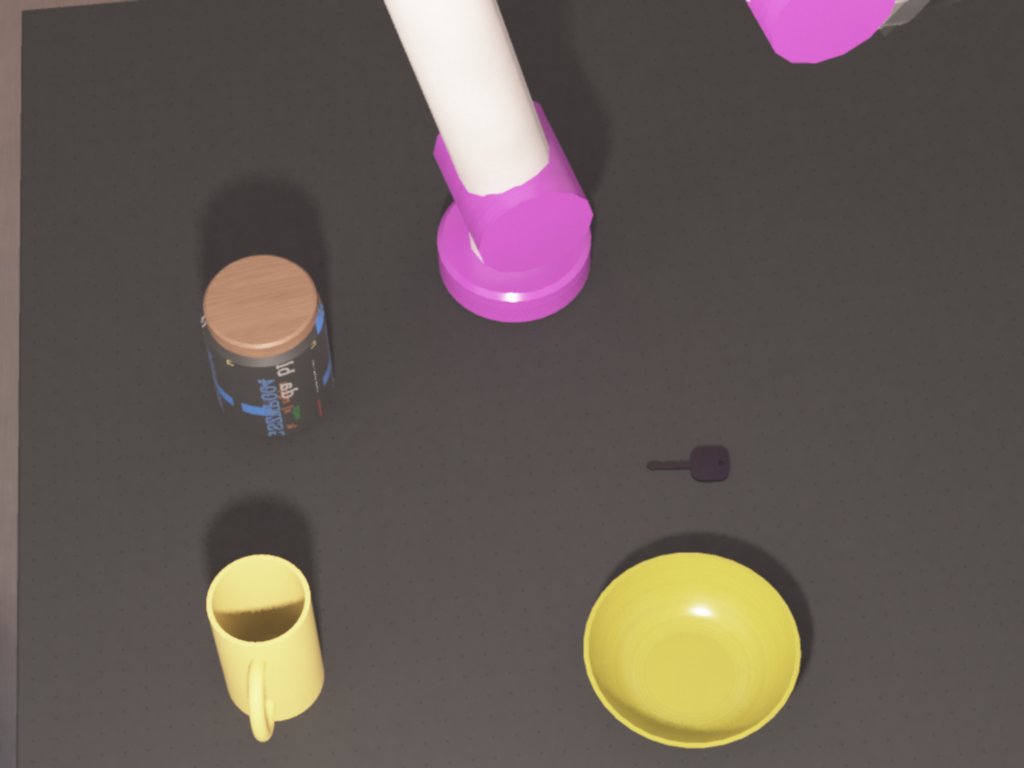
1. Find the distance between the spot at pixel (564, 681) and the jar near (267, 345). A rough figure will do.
1ft
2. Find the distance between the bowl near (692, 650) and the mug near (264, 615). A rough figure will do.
1ft
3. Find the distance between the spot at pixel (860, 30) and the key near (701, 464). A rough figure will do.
1ft
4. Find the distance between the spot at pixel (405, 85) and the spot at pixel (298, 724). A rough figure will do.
2ft
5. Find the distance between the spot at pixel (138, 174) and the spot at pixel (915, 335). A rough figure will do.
2ft
